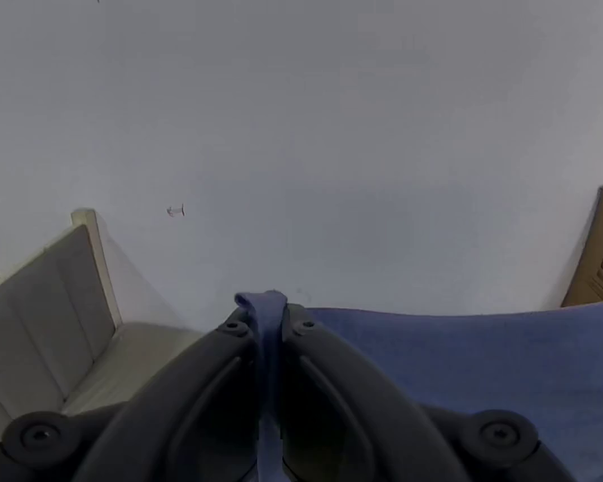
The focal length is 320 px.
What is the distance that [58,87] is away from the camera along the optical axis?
61.1 cm

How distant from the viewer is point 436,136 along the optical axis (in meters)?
0.667

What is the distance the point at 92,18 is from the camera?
20.90 inches

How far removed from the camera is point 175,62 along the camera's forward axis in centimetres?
59.5

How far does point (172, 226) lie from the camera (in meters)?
0.787

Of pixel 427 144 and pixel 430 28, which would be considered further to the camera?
pixel 427 144

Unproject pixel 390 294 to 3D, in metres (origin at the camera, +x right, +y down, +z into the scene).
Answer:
(0.243, 0.153, 0.865)

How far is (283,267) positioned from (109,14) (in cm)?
78.0

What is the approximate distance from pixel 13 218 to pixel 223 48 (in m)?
0.934

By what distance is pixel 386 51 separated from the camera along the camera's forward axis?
581mm

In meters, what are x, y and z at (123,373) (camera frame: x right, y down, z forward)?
(-0.464, 0.384, 0.746)

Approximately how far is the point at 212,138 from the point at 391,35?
1.519 feet

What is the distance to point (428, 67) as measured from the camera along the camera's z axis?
0.594m

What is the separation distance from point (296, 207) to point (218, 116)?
278mm

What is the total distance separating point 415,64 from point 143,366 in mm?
1014

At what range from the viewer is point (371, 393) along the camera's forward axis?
0.070 m

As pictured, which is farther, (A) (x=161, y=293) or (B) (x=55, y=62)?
(A) (x=161, y=293)

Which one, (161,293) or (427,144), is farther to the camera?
(161,293)

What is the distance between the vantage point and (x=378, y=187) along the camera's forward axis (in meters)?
0.726

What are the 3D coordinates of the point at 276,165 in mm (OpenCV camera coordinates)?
(-56, -170, 706)

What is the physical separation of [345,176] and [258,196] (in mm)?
208
